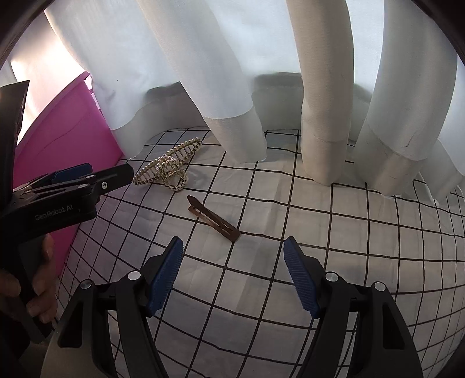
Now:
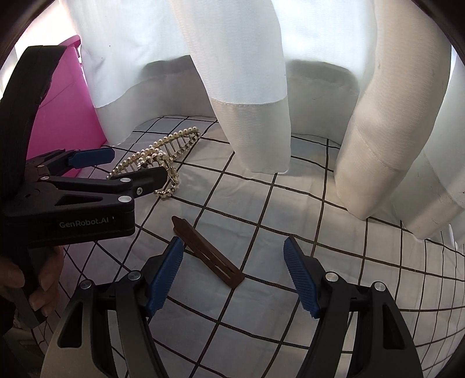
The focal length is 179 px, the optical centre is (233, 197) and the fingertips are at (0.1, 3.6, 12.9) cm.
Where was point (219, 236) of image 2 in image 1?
[221, 208]
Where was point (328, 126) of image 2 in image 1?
[296, 119]
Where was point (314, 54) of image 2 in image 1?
[272, 68]
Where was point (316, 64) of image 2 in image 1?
[277, 75]
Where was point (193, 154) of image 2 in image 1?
[196, 157]
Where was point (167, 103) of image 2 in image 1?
[170, 120]
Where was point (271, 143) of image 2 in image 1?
[247, 141]
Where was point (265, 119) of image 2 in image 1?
[240, 126]
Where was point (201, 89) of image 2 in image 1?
[194, 107]
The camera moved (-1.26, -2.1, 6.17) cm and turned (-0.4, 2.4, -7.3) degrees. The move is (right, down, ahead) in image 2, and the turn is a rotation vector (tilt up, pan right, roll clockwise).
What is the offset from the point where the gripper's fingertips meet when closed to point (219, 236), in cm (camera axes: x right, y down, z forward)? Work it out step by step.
Same point in image 1: (221, 208)
Lens distortion: small
Without the rotation = (221, 208) rotated by (0.4, -2.4, 7.3) degrees = (212, 205)
Disparity in y = 205 - 236 = -31 px
Pixels from centre = 205 - 197 = 8 px
Depth = (focal length * move down - pixels from centre * move ahead) / disparity = (179 * (-2.1) - 8 * 6.17) / (-31) = (-375.9 - 49.36) / (-31) = -425.26 / (-31) = 13.7 cm
Right of the camera = (x - centre x) * depth / focal length = (219 - 233) * 13.7 / 179 = -1.1 cm
Down from the camera = (y - centre y) * depth / focal length = (236 - 197) * 13.7 / 179 = 3.0 cm
From the fingertips = (right, down, depth) - fingertips = (-1.1, 3.0, 13.7) - (0.1, 3.6, 12.9) = (-1.2, -0.6, 0.8) cm
Would closing now pinch that exact spot? maybe
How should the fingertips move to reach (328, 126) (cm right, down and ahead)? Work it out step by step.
Same point in image 1: (296, 119)
Lens distortion: too large to triangulate
Depth by eye: about 16.5 cm
Right of the camera: about 10.5 cm
Down from the camera: about -7.9 cm
From the fingertips = (right, down, depth) - fingertips = (10.5, -7.9, 16.5) - (0.1, 3.6, 12.9) = (10.4, -11.5, 3.6) cm
Would closing now pinch that exact spot? no
